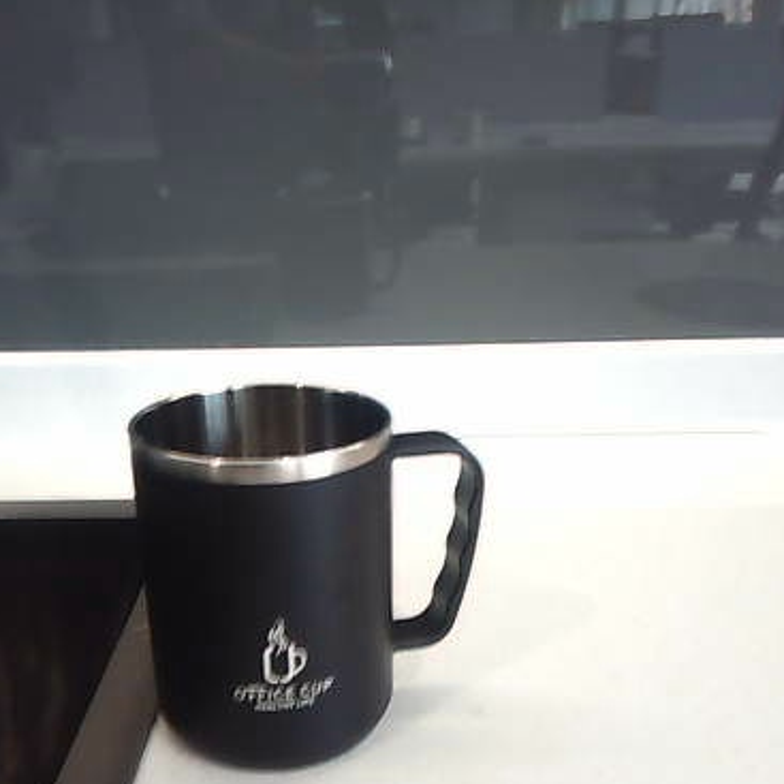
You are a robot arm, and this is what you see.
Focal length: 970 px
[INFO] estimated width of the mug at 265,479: 11 centimeters.
